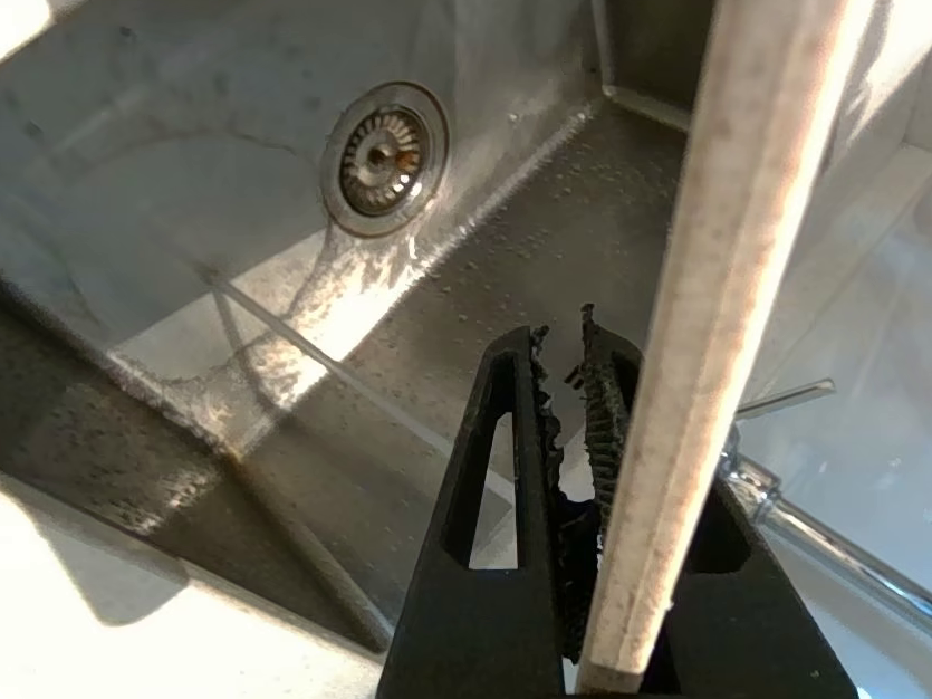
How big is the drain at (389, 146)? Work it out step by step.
Actual span ≈ 11.6 cm
Edge pixels: (360, 234), (410, 84)
Span in the image = √((410 - 360)² + (234 - 84)²) = 158 px
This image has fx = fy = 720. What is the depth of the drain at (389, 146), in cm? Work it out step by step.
Depth = focal length · actual span / span in the image = 720 · 11.6 / 158 = 52.9 cm
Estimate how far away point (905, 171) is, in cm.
68.4
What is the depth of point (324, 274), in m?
0.547
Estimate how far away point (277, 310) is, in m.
0.533
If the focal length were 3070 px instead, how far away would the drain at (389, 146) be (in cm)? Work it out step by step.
Depth = focal length · actual span / span in the image = 3070 · 11.6 / 158 = 225.4 cm
